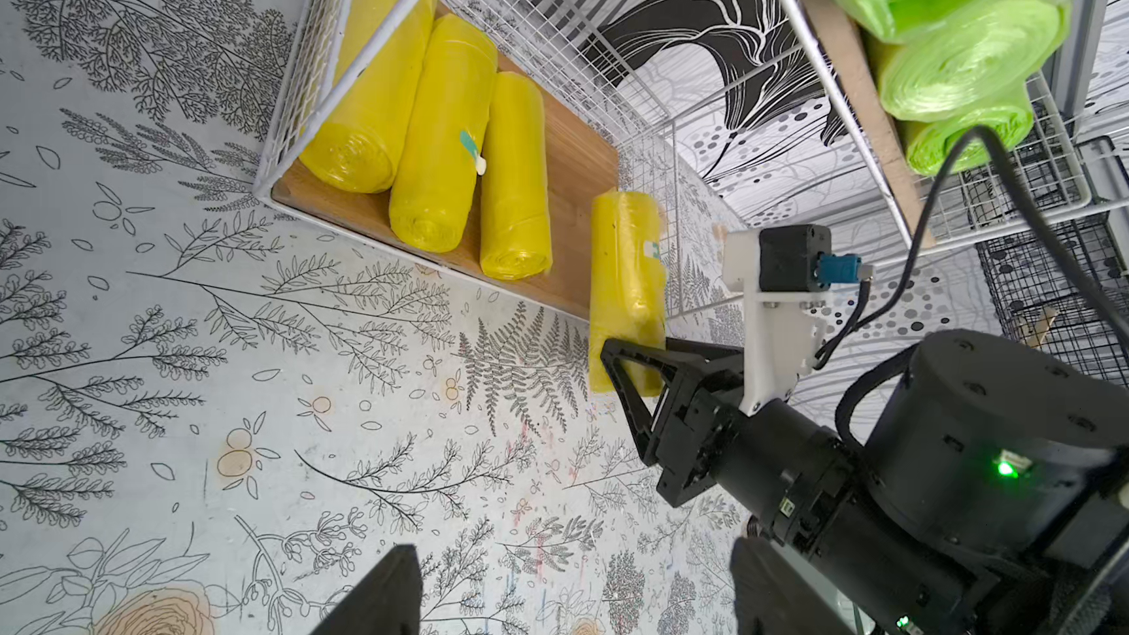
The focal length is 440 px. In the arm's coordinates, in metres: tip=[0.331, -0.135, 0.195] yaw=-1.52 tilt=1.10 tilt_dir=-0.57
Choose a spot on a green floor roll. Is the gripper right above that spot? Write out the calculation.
Green floor roll: at (1003, 112)
Spot straight below the gripper: (282, 515)
Offset right in the image ≈ 0.144 m
Offset up in the image ≈ 0.146 m
Image right, in the arm's axes = (cos(yaw), sin(yaw)) = (cos(-1.52), sin(-1.52)) = (0.051, -0.999)
Image up, in the arm's axes = (-sin(yaw), cos(yaw)) = (0.999, 0.051)
Move = offset right * image right + offset up * image up = 0.144 * (0.051, -0.999) + 0.146 * (0.999, 0.051) = (0.153, -0.136) m
New position = tip + move = (0.331, -0.135) + (0.153, -0.136) = (0.484, -0.271) m
Distance to move = sqrt(0.153^2 + (-0.136)^2) = 0.205 m
Lined up (within 0.02 m)? 0.205 >= 0.02, so no
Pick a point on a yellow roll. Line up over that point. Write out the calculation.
Yellow roll: at (431, 196)
Spot straight below the gripper: (282, 515)
Offset right in the image ≈ 0.026 m
Offset up in the image ≈ 0.151 m
Image right, in the arm's axes = (cos(yaw), sin(yaw)) = (cos(-1.52), sin(-1.52)) = (0.051, -0.999)
Image up, in the arm's axes = (-sin(yaw), cos(yaw)) = (0.999, 0.051)
Move = offset right * image right + offset up * image up = 0.026 * (0.051, -0.999) + 0.151 * (0.999, 0.051) = (0.152, -0.018) m
New position = tip + move = (0.331, -0.135) + (0.152, -0.018) = (0.483, -0.153) m
Distance to move = sqrt(0.152^2 + (-0.018)^2) = 0.153 m
Already lined up (within 0.02 m)? 0.153 >= 0.02, so no
